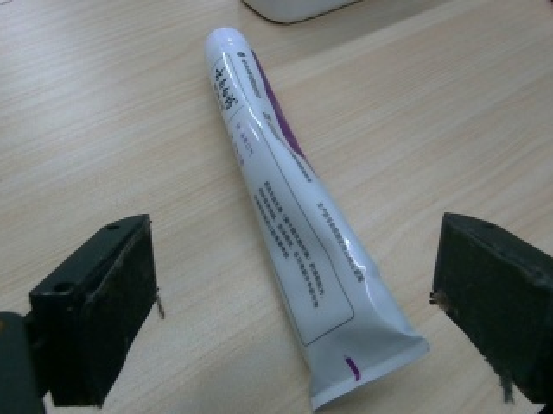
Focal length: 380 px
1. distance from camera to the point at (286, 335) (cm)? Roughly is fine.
14 cm
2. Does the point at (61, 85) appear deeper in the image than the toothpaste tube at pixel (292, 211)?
yes
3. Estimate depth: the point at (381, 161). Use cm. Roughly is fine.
20 cm
